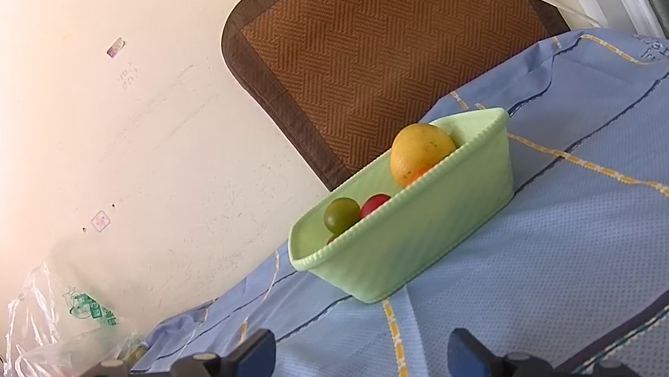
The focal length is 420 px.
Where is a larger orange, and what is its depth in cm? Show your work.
Location: (420, 144)
Opposite edges: (390, 168), (441, 129)
Span in pixels = √((441 - 390)² + (168 - 129)²) = 64 px
True span ≈ 5.4 cm
Depth = focal length · true span / span in pixels = 420 · 5.4 / 64 = 35.4 cm
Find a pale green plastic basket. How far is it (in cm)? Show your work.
Location: (426, 218)
Opposite edges: (318, 275), (506, 135)
Span in pixels = √((506 - 318)² + (275 - 135)²) = 234 px
True span ≈ 14.4 cm
Depth = focal length · true span / span in pixels = 420 · 14.4 / 234 = 25.8 cm
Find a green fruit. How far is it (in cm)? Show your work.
Location: (342, 213)
Opposite edges: (326, 225), (357, 202)
Span in pixels = √((357 - 326)² + (225 - 202)²) = 39 px
True span ≈ 2.8 cm
Depth = focal length · true span / span in pixels = 420 · 2.8 / 39 = 30.2 cm
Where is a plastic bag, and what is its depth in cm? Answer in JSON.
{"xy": [80, 340], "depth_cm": 52.2}
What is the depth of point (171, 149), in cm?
52.0
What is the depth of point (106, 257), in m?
0.58
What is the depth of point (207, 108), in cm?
50.1
